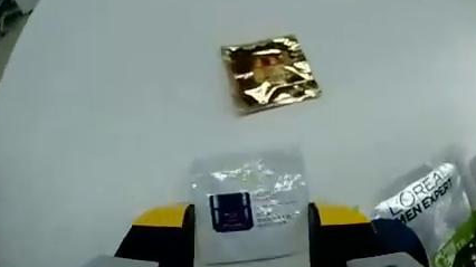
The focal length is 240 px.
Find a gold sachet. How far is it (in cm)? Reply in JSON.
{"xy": [272, 73], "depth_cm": 17.5}
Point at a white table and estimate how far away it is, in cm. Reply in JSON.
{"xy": [142, 51], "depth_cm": 19.2}
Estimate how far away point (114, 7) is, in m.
0.233
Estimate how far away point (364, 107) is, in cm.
15.8
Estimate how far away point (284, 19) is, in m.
0.205
